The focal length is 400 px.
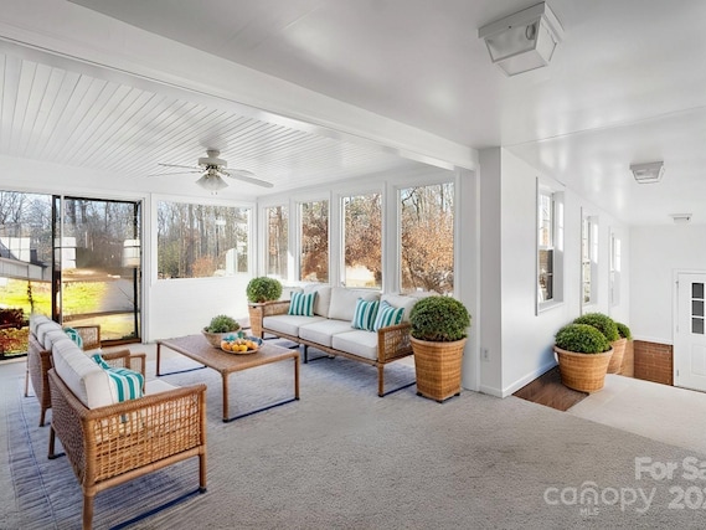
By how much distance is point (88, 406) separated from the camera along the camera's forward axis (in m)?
2.07

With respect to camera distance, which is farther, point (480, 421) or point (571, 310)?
point (571, 310)

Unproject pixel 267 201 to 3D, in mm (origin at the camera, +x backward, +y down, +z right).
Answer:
(-7341, -1140, -1534)

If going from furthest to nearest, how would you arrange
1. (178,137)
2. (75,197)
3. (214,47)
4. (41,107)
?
1. (75,197)
2. (178,137)
3. (41,107)
4. (214,47)

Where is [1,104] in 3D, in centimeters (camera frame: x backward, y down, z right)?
(-309, -119, -261)

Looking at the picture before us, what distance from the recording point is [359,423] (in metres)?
3.22

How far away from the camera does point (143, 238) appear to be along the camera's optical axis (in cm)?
624

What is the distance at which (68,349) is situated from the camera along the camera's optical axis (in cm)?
250

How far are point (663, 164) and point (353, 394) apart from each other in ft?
11.8

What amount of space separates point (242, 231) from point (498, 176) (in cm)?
510

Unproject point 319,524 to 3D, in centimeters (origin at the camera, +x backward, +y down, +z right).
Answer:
(-206, 132, -17)

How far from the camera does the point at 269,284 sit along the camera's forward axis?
653 cm

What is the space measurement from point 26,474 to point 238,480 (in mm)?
1322

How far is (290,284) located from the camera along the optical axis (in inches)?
273

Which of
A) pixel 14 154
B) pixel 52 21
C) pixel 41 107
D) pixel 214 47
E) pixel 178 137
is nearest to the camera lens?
pixel 52 21

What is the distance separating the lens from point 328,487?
2.38 metres

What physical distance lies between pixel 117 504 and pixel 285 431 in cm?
116

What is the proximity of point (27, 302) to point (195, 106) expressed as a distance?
4.18 metres

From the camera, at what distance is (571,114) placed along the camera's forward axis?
270 cm

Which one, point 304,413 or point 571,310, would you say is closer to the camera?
point 304,413

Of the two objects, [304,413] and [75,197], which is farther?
[75,197]

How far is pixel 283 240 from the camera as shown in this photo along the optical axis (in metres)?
7.23

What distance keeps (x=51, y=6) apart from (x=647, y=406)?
509 cm
